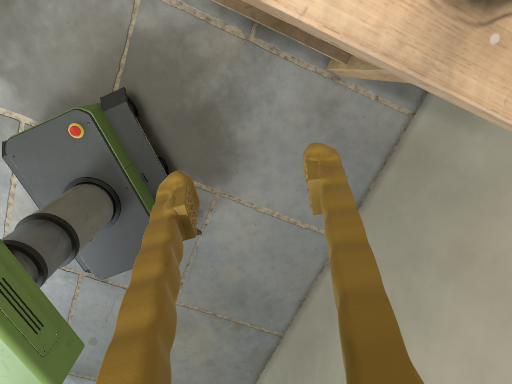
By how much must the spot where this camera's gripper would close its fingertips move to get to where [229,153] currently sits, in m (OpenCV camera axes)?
(-0.104, -0.150, 1.097)

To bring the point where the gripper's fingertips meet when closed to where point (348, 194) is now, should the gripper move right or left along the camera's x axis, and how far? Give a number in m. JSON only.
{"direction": "right", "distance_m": 0.039}

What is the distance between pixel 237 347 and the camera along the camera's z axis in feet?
5.452

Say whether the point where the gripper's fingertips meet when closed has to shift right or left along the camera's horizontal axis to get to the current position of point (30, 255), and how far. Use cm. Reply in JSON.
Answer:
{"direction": "left", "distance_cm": 50.4}

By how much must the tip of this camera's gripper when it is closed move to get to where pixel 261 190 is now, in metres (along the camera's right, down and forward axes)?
(0.027, 0.001, 1.160)

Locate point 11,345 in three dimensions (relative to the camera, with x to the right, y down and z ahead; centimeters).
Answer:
(-37.0, 23.2, 47.3)

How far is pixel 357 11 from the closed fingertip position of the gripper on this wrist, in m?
0.252

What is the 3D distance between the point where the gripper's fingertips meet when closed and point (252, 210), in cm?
119.7

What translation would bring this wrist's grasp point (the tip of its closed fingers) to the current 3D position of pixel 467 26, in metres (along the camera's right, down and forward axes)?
(0.224, -0.165, 0.152)

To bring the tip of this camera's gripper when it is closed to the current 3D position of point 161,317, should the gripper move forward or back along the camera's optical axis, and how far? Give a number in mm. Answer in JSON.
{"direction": "back", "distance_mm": 88}

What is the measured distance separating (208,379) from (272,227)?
101.2 cm

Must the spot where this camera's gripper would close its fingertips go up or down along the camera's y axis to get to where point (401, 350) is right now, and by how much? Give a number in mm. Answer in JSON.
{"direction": "down", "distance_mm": 38}

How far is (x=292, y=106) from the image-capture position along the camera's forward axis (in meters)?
1.208

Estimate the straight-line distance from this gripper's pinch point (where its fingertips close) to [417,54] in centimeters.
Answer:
27.7

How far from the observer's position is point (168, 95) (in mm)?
1182

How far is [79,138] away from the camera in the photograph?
3.278 ft

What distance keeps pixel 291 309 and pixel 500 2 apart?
148.5 centimetres

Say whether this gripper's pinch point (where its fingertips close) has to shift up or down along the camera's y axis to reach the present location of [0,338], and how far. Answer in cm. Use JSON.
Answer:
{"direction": "down", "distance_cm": 22.6}

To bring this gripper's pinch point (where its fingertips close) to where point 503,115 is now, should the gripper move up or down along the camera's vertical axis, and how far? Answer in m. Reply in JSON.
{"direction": "up", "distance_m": 0.081}

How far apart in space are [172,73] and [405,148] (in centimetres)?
92.9
